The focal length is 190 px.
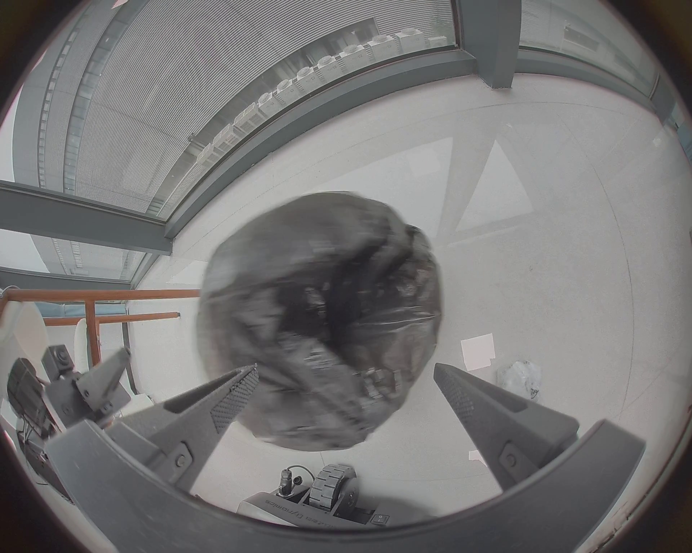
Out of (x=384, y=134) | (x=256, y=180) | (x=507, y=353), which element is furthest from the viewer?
(x=256, y=180)

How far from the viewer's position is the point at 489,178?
269mm

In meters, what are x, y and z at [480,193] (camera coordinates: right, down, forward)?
(0.247, -0.153, 0.277)

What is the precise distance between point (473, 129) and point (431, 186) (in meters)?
0.179

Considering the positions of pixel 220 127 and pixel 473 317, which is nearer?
pixel 473 317

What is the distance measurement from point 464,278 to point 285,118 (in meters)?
0.620

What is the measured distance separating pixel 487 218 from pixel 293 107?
595 millimetres

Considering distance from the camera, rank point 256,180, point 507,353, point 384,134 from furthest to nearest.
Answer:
point 256,180
point 384,134
point 507,353

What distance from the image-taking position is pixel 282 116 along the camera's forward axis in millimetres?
443

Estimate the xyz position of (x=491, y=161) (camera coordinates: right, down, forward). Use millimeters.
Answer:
(283, -225, 267)

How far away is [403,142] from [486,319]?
1.266 feet

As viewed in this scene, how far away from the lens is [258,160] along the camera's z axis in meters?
0.522

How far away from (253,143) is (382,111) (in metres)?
0.401

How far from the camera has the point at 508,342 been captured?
9.62 inches

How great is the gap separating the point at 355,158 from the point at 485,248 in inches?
12.84

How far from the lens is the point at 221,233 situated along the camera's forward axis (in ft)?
1.841

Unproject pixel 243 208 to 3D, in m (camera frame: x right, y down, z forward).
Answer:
(-0.317, -0.216, 0.522)

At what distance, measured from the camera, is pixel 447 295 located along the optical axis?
0.296 meters

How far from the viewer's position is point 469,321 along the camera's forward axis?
27.6cm

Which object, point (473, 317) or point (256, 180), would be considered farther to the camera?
point (256, 180)

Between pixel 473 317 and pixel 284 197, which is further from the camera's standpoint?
pixel 284 197

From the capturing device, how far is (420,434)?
11.27 inches

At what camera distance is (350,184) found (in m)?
0.380
